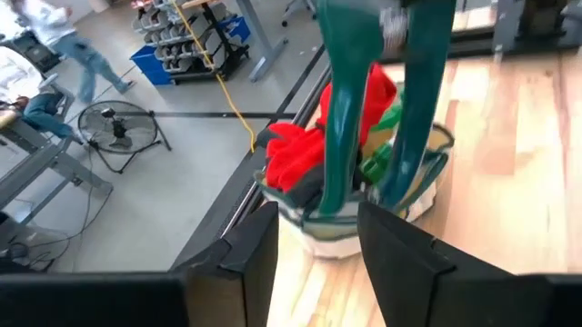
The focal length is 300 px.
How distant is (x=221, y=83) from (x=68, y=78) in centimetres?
263.1

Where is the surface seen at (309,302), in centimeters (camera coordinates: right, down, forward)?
(2.0, 16.6, 35.5)

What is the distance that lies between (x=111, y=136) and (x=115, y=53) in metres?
2.825

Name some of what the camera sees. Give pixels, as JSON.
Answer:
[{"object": "pruning shears", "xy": [388, 118]}]

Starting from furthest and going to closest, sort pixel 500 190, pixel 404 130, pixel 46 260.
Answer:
pixel 46 260, pixel 500 190, pixel 404 130

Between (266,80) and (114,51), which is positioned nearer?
(266,80)

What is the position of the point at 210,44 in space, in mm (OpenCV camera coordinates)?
(-775, -1142, 2740)

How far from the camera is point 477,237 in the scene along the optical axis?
1.090 ft

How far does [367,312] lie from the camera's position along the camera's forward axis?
1.066ft

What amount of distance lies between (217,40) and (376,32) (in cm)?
304.2

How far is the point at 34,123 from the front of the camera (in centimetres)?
224.1

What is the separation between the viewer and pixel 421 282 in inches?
2.46

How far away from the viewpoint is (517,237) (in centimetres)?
31.7

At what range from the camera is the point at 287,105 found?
88.54 inches

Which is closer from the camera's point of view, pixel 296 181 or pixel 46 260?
pixel 296 181

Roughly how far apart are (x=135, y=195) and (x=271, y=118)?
1.193 meters

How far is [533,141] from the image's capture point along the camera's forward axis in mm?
383

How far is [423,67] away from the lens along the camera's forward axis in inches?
4.44
